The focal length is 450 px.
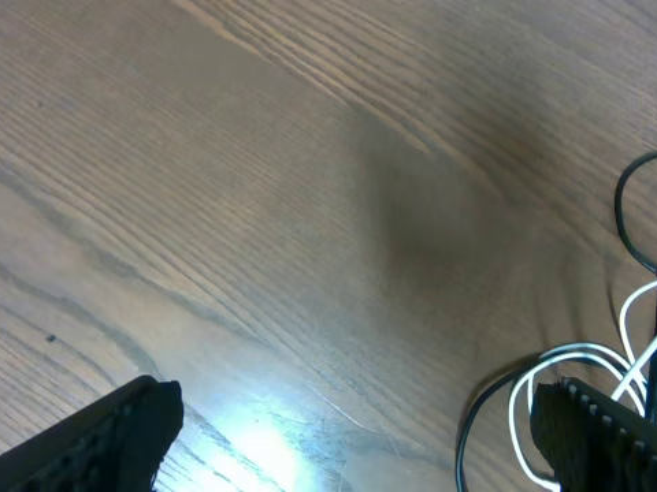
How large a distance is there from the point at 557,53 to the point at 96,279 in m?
0.394

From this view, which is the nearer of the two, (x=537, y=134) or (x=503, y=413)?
(x=503, y=413)

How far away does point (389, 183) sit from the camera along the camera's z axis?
1.082ft

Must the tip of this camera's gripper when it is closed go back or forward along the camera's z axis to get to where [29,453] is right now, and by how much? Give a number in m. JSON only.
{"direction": "back", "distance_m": 0.029}

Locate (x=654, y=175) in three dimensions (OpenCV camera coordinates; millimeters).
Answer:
(248, -54, 318)

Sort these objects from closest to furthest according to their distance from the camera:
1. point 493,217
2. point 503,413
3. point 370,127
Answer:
point 503,413 → point 493,217 → point 370,127

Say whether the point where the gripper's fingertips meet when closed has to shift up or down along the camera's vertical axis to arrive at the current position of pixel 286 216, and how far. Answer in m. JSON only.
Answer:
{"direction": "up", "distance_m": 0.055}

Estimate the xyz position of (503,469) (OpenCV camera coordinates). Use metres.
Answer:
(0.115, 0.148, 0.284)

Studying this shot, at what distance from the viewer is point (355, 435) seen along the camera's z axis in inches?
11.62

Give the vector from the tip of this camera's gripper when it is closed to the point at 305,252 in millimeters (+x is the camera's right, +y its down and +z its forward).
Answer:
(-22, -29, 228)

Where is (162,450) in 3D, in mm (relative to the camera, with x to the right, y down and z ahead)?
(-36, 45, 99)

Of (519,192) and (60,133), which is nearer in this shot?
(519,192)

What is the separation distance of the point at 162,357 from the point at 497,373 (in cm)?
23.1

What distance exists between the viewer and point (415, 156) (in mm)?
333

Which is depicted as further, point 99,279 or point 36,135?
point 36,135

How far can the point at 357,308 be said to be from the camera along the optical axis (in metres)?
0.312

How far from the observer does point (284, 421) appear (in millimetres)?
300

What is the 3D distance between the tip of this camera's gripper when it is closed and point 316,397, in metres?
0.219

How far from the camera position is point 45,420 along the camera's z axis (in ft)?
1.022

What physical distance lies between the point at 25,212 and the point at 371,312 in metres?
0.266

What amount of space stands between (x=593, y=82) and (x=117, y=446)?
1.292ft

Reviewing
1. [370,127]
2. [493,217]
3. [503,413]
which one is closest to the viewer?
[503,413]

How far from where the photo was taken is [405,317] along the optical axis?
309 millimetres

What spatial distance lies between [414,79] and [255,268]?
19.1 cm

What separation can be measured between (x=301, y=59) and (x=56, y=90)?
0.194 metres

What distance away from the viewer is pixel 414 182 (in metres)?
0.329

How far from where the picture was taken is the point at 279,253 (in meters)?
0.324
